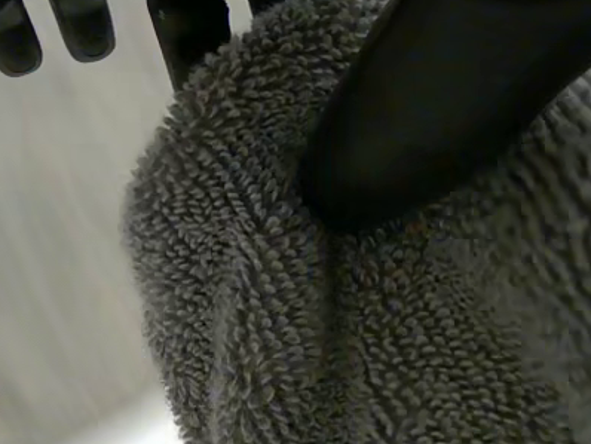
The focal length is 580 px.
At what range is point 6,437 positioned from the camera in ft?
1.838

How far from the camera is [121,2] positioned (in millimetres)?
684

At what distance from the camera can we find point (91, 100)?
0.650 meters

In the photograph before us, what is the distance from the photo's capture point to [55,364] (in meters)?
0.599

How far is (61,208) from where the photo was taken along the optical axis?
61.7 cm

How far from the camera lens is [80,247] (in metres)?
0.628

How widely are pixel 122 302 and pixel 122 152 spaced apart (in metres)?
0.175

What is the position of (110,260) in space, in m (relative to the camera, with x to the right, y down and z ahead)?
(-0.211, 0.044, 0.653)

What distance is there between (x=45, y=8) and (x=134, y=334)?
1.238 feet

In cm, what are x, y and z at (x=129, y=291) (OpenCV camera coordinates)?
(-19.2, 8.1, 66.7)

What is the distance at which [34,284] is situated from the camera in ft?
1.938

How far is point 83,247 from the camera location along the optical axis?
631mm

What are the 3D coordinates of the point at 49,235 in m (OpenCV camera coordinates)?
(-0.262, 0.014, 0.606)

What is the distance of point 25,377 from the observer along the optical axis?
1.896 ft
